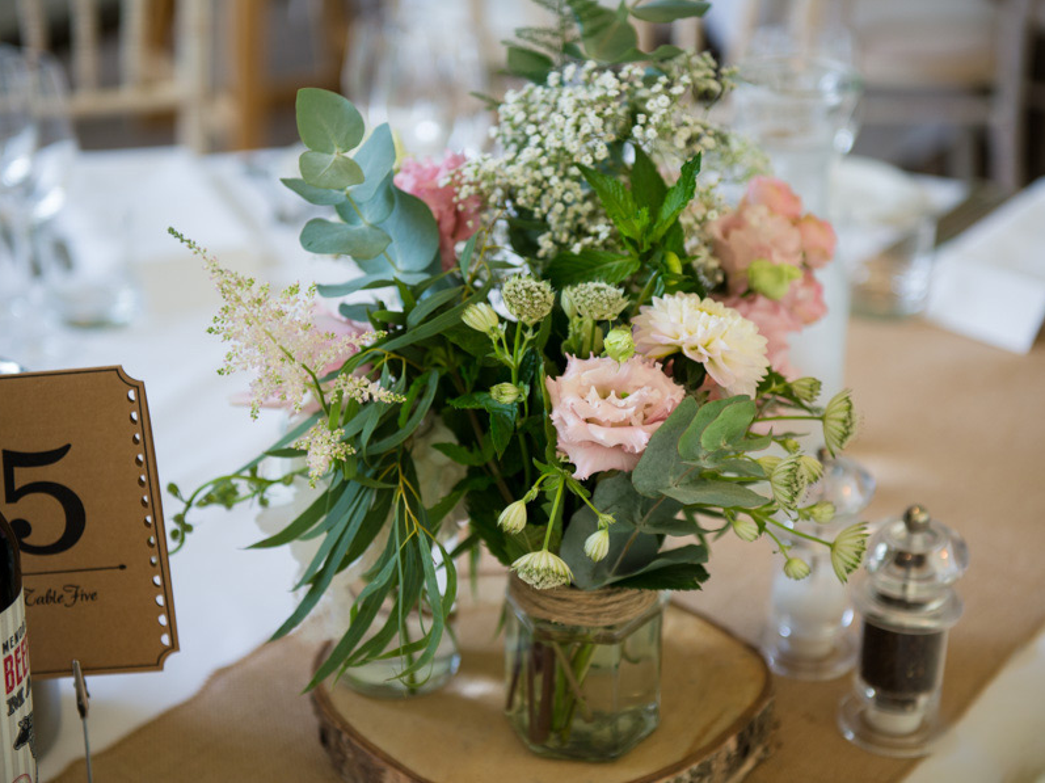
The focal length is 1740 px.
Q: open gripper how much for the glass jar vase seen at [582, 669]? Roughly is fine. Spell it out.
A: seven centimetres
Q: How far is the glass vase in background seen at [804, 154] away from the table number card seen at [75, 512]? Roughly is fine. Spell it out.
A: forty-nine centimetres
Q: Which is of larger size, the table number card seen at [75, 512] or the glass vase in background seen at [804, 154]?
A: the glass vase in background
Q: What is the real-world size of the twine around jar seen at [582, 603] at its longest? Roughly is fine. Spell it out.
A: seven centimetres
